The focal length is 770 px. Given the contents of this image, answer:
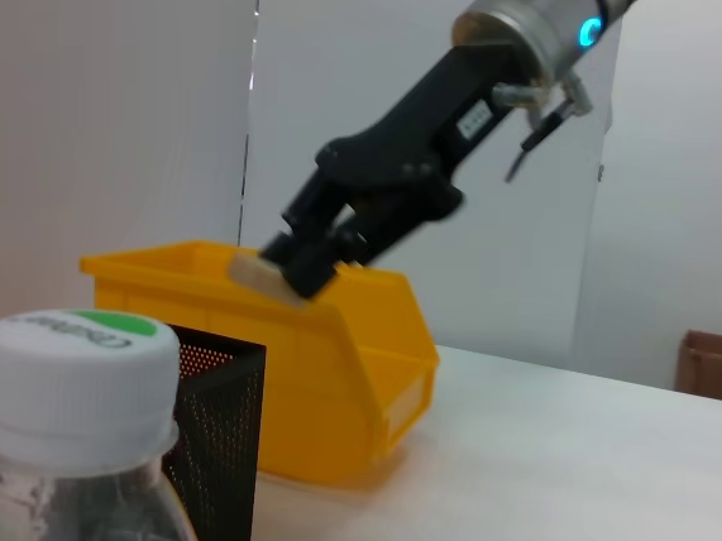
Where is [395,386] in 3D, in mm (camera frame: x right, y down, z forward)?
(25, 87, 575)

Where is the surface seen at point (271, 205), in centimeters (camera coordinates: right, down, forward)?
(-10.9, -7.9, 92.9)

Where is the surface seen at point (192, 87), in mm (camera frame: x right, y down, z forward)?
(-173, -188, 794)

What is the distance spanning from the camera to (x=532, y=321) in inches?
34.03

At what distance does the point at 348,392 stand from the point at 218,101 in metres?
0.486

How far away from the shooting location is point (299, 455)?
0.485m

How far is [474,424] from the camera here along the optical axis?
62.9 cm

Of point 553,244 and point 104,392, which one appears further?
point 553,244

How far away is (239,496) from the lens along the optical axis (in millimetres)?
382

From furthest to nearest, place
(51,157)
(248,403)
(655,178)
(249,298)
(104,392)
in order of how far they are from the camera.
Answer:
(655,178)
(51,157)
(249,298)
(248,403)
(104,392)

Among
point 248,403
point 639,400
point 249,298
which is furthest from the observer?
point 639,400

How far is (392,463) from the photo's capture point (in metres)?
0.535

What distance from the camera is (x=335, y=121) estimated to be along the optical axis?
0.890 metres

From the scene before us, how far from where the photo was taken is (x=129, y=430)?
124 mm

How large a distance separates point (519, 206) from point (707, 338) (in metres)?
1.873

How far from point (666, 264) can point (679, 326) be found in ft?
0.671

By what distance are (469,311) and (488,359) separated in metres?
0.073

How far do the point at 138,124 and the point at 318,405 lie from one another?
373 millimetres

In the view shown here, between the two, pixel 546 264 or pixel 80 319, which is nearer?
pixel 80 319

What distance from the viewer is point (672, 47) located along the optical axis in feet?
7.744

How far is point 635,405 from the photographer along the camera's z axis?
0.723 metres

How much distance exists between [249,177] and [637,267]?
6.150 feet
